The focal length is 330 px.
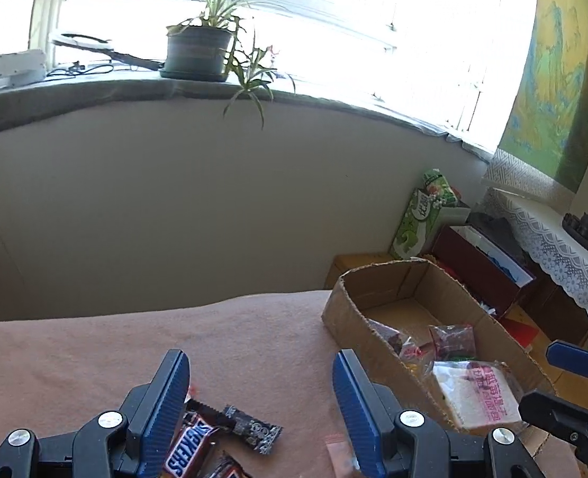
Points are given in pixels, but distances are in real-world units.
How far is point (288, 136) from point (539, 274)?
3.446 ft

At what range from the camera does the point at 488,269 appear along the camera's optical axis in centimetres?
79.3

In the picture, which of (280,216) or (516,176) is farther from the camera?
(516,176)

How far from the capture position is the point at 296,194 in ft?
2.589

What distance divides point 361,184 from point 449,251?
33.9cm

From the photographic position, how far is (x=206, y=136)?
0.613 meters

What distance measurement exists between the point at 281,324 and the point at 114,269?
521 millimetres

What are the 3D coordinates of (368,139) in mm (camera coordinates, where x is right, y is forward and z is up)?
(192, 796, 256)

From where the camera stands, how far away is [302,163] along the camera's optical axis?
75.1 cm

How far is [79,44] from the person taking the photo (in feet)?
2.280

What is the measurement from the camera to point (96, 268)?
64.0cm

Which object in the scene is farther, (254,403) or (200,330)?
(200,330)

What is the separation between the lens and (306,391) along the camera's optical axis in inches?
10.53

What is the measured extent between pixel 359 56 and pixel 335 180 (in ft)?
3.389

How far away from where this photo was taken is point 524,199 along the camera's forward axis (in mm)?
1217

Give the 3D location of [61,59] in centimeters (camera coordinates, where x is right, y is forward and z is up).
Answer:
(-80.1, 81.7, 68.2)

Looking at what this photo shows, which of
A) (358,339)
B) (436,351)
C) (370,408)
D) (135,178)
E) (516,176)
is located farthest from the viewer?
(516,176)

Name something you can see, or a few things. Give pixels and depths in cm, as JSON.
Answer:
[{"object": "pink blanket", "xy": [3, 387], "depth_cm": 17.3}]
